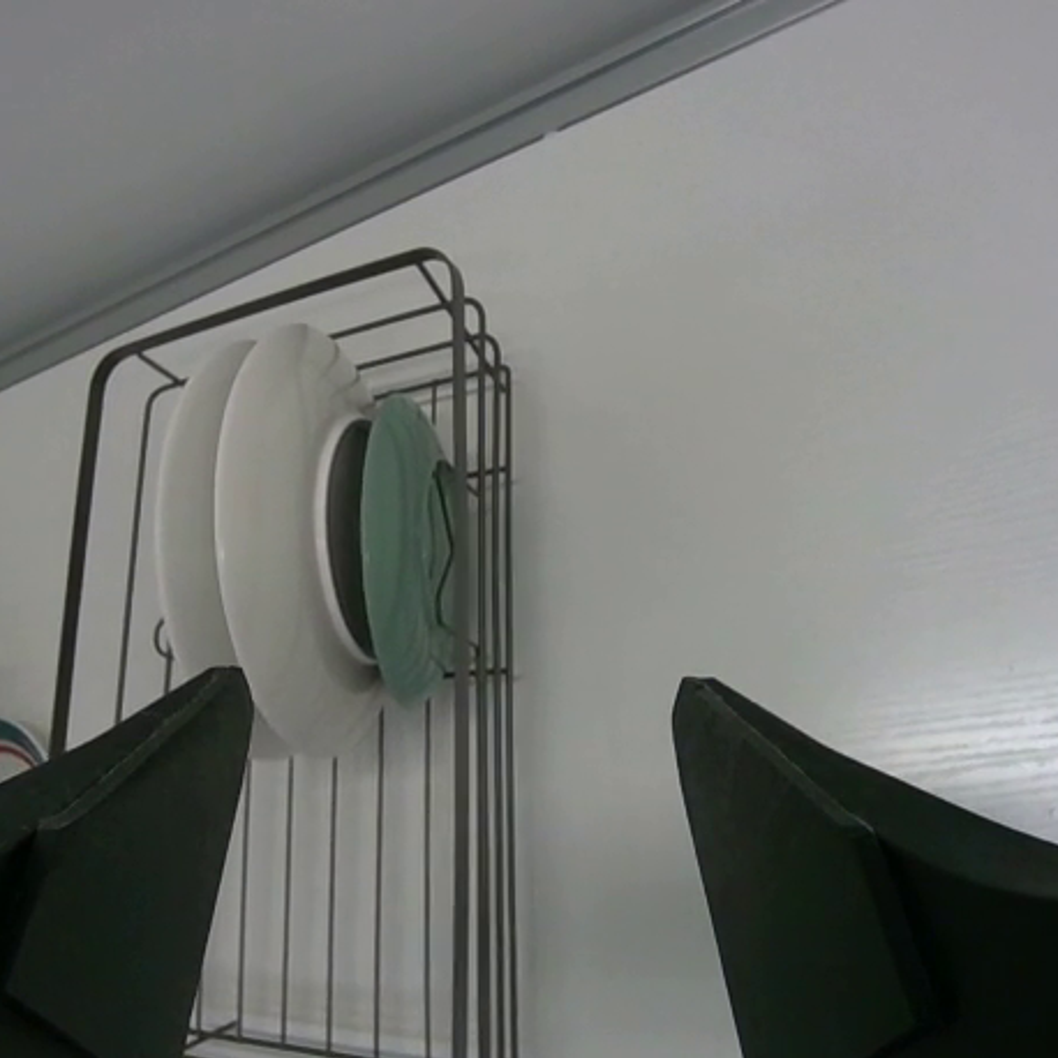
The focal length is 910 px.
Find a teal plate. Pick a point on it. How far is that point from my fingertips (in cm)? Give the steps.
Where the fingertips would meet: at (454, 698), depth: about 14.9 cm
Teal plate: at (405, 472), depth: about 40.1 cm
Ahead = object depth - fingertip depth = 40.1 - 14.9 = 25.2 cm
Right of the fingertips: about -2.6 cm
Down from the fingertips: about -6.3 cm
Total distance = sqrt(ahead^2 + right^2 + down^2) = sqrt(25.2^2 + (-2.6)^2 + (-6.3)^2) = 26.1 cm
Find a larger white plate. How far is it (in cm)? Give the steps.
Pixel: (299, 391)
Edges: (288, 326), (302, 751)
Apparent size = sqrt((302 - 288)^2 + (751 - 326)^2) = 425 px
Physical size: about 18.3 cm
Depth = focal length * physical size / apparent size = 910 * 18.3 / 425 = 39.2 cm
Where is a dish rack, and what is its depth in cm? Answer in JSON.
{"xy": [359, 969], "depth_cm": 48.4}
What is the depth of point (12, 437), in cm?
75.6
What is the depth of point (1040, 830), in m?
0.358
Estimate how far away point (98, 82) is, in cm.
56.7
